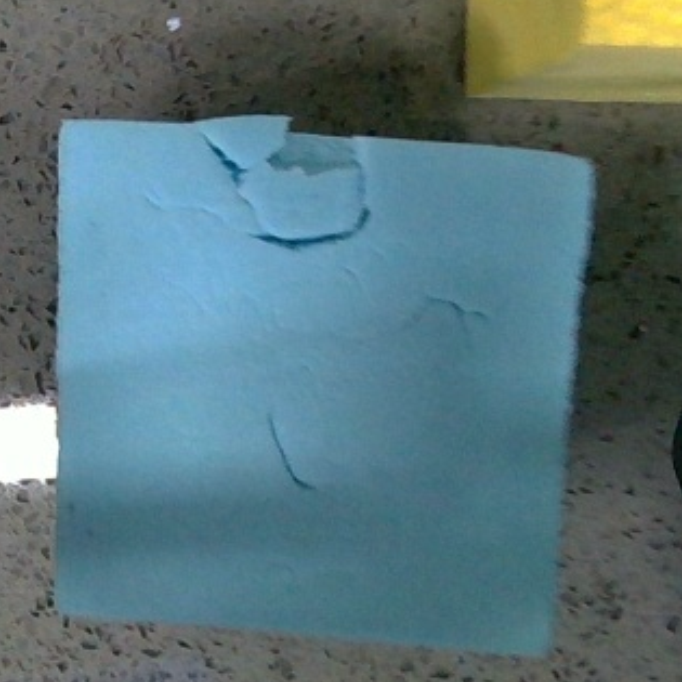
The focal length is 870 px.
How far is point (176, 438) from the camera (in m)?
0.096
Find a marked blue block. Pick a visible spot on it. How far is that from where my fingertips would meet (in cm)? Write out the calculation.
Where the fingertips would meet: pixel (300, 416), depth ~ 10.0 cm
Marked blue block: pixel (321, 330), depth ~ 9.4 cm
Forward = object depth - fingertip depth = 9.4 - 10.0 = -0.6 cm
Right of the fingertips ~ 0.2 cm
Down from the fingertips ~ -1.1 cm
Straight-line distance = sqrt(forward**2 + right**2 + down**2) = sqrt((-0.6)**2 + 0.2**2 + (-1.1)**2) = 1.3 cm
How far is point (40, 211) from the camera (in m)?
0.153
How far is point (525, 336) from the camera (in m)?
0.093
